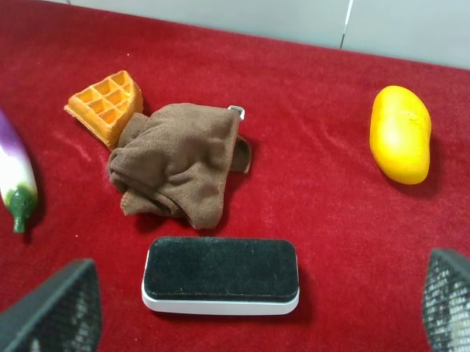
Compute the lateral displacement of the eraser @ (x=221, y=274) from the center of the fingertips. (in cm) 2.2 cm to the left
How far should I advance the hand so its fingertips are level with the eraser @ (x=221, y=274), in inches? 7.5 in
